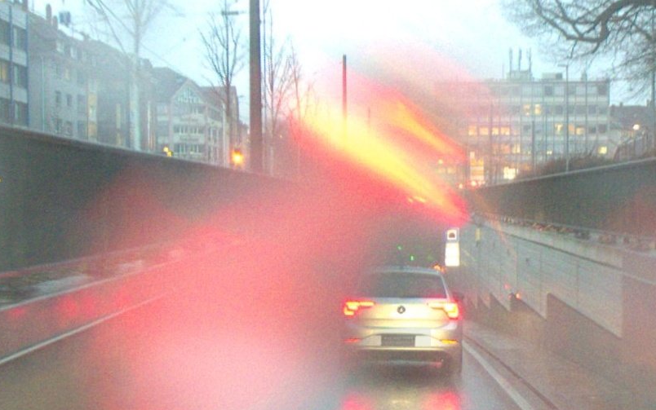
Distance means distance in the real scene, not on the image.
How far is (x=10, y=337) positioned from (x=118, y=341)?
272cm

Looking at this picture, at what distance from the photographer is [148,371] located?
11.5 metres

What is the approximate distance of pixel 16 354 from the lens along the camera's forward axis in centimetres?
750

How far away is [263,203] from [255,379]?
662 centimetres

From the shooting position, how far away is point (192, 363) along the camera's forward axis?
13509 millimetres

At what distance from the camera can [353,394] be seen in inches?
671

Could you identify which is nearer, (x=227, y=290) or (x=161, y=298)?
(x=161, y=298)

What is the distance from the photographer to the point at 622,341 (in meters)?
15.8

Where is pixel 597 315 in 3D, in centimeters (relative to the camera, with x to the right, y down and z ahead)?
(368, 143, 1776)

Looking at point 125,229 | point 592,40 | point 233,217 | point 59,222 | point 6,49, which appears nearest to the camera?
point 59,222

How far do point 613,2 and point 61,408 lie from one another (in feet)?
137

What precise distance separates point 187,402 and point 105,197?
330cm

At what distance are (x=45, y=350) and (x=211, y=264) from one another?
7091 mm

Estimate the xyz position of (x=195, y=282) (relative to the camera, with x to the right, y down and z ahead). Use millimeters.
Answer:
(-1406, 787, 14127)

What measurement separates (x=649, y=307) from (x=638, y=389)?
1.04 meters

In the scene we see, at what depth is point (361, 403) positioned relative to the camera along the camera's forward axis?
1701 cm

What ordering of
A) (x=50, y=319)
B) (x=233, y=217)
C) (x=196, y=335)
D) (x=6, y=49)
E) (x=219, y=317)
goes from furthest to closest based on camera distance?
1. (x=6, y=49)
2. (x=233, y=217)
3. (x=219, y=317)
4. (x=196, y=335)
5. (x=50, y=319)

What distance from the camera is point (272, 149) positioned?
3965 cm

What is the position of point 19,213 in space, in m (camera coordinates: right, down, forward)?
(-1.92, 0.05, 8.37)

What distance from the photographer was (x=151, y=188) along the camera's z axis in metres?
12.7

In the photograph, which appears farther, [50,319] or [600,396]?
[600,396]

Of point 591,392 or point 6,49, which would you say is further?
point 6,49

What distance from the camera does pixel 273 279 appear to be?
884 inches
